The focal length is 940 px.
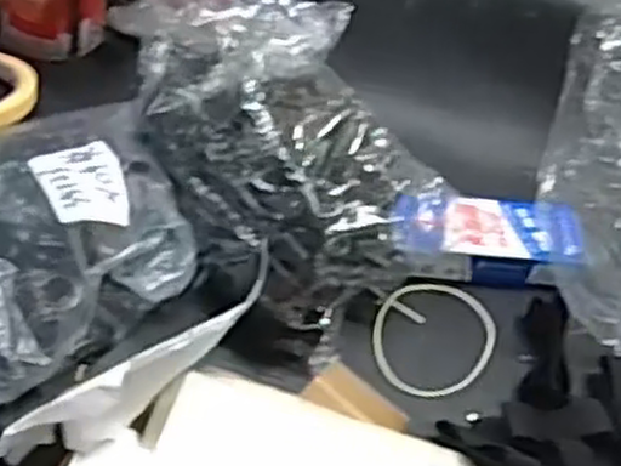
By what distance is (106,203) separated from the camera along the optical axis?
0.439 metres

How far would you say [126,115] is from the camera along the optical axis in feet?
1.717

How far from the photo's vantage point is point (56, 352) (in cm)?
41.8

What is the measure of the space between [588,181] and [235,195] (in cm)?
21.3

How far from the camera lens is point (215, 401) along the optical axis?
0.401 meters

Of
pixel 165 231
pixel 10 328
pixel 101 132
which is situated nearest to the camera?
pixel 10 328

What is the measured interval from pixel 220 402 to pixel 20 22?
0.912 ft

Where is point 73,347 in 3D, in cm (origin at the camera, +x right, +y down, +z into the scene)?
(-11.0, 5.3, 42.9)

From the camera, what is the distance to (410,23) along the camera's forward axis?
1.932 feet

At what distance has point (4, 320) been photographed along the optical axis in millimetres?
405

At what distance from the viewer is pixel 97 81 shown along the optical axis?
59.8cm

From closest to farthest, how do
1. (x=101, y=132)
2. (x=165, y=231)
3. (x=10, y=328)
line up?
(x=10, y=328) → (x=165, y=231) → (x=101, y=132)

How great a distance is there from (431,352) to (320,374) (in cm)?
6.3

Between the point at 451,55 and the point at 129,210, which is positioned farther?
the point at 451,55

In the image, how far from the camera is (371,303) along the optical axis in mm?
499

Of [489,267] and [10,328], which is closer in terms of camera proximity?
[10,328]

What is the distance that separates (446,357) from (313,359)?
0.070 meters

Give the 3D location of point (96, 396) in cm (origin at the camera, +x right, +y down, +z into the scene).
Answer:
(-8.7, 6.6, 37.6)

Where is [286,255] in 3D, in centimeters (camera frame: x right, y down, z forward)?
(-1.1, 1.0, 44.2)

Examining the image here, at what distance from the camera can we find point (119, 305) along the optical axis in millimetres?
455

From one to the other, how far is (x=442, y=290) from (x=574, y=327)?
6.7cm

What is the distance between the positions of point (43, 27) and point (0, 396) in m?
0.241

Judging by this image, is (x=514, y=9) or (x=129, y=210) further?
(x=514, y=9)
